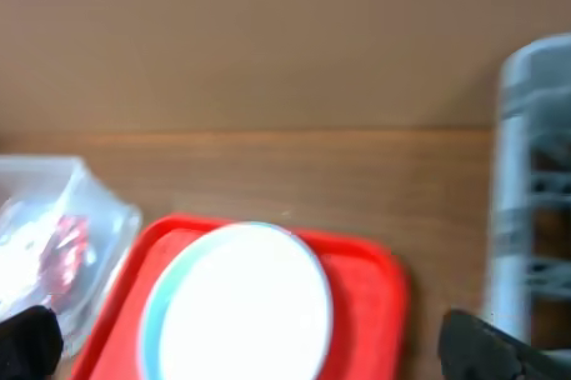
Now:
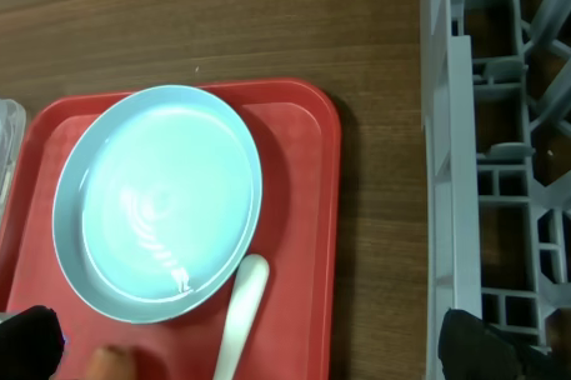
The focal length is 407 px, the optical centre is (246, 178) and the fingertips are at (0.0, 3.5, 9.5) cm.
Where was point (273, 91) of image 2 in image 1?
[351, 249]
